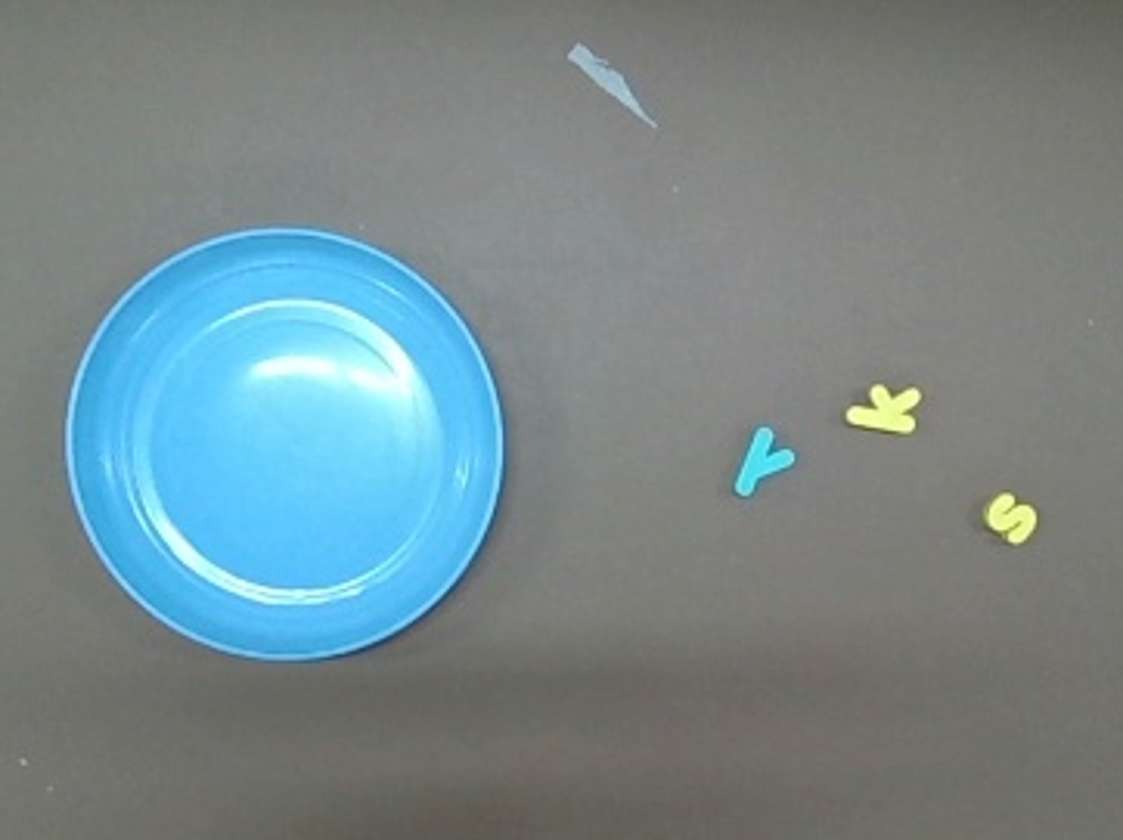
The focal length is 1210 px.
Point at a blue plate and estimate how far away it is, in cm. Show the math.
Position in the image: (283, 441)
Opposite edges: (66, 446), (504, 446)
Size in the image = 504 - 66 = 438 px
True size ~ 20.0 cm
Depth = focal length * true size / size in the image = 1210 * 20.0 / 438 = 55.3 cm
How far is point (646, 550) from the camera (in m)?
0.586
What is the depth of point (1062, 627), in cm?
59.9
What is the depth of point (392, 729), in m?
0.585
